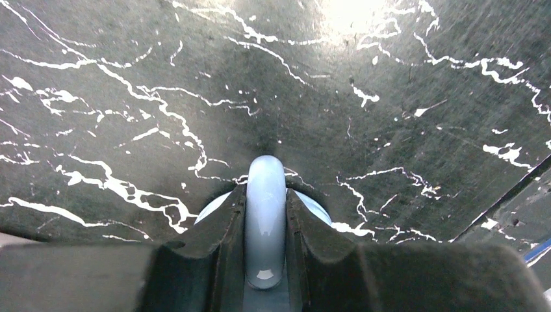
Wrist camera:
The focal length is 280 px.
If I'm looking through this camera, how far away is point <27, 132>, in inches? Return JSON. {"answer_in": 6.4}
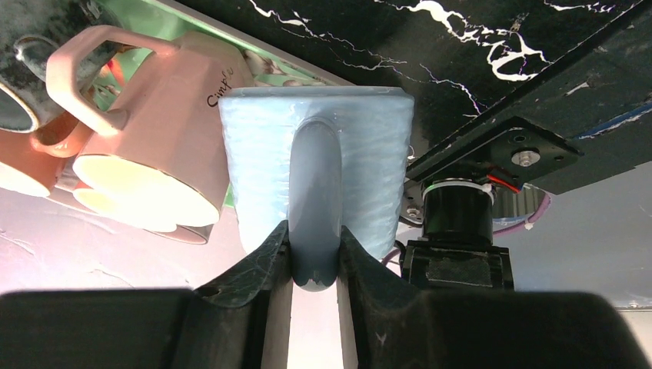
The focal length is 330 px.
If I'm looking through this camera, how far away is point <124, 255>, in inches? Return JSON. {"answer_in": 18.3}
